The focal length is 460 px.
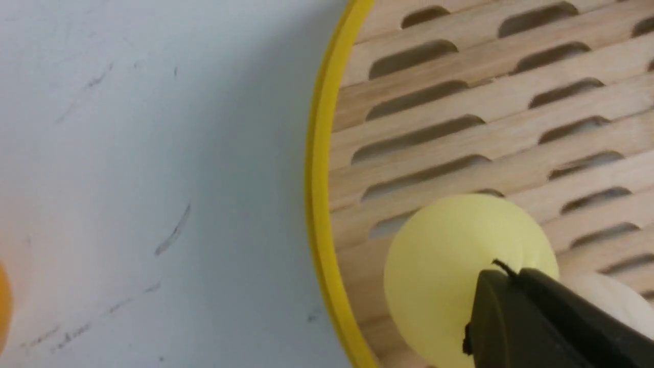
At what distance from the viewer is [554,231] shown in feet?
0.574

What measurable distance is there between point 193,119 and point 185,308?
0.082m

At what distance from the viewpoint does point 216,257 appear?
20.0 cm

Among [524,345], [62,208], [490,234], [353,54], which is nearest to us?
[524,345]

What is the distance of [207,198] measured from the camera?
20.0cm

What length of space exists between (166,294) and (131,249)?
25 millimetres

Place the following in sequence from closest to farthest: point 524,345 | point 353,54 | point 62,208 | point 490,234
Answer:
point 524,345 → point 490,234 → point 353,54 → point 62,208

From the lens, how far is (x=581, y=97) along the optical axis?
177mm

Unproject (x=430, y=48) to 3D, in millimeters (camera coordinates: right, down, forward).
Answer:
(38, -53, 174)

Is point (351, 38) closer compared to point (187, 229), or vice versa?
point (351, 38)

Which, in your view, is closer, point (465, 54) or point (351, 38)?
point (351, 38)

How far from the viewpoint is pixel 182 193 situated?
19.9cm

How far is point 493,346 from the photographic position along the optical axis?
0.098 m

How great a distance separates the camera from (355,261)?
0.168 m

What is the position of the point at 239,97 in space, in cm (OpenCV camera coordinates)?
(-3.9, -4.0, 20.1)

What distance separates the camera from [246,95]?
7.92 inches

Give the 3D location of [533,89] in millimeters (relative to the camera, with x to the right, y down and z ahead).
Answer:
(77, -38, 176)

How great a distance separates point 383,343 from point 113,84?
0.505 ft

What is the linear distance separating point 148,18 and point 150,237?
0.094 meters

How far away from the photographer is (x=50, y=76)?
0.197 m

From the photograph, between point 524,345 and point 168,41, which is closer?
point 524,345

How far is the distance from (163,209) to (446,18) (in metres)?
0.139

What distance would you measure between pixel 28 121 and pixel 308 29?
12.6cm
